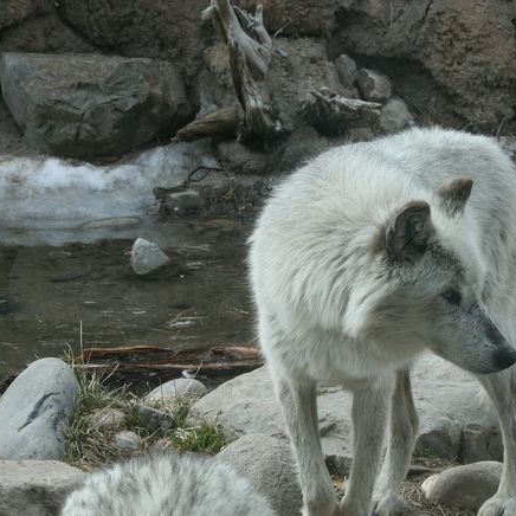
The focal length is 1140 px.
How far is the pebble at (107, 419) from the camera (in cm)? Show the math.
Edge pixels: (87, 420), (125, 418)
True size ≈ 20.3 cm
Size in pixels = √((125 - 87)² + (420 - 418)²) = 38 px
Distance from the camera = focal length · true size / size in pixels = 1140 · 20.3 / 38 = 609.0 cm
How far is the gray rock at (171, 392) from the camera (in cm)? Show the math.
Edge pixels: (143, 399), (206, 387)
True size ≈ 39.0 cm
Size in pixels = √((206 - 143)² + (399 - 387)²) = 64 px
Distance from the camera = focal length · true size / size in pixels = 1140 · 39.0 / 64 = 694.7 cm
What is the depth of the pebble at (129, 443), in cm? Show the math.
Edge pixels: (112, 441), (142, 441)
True size ≈ 15.7 cm
Size in pixels = 142 - 112 = 30 px
Distance from the camera = focal length · true size / size in pixels = 1140 · 15.7 / 30 = 596.6 cm
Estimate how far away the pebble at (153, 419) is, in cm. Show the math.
Edge pixels: (135, 411), (175, 424)
True size ≈ 22.5 cm
Size in pixels = √((175 - 135)² + (424 - 411)²) = 42 px
Distance from the camera = focal length · true size / size in pixels = 1140 · 22.5 / 42 = 610.7 cm
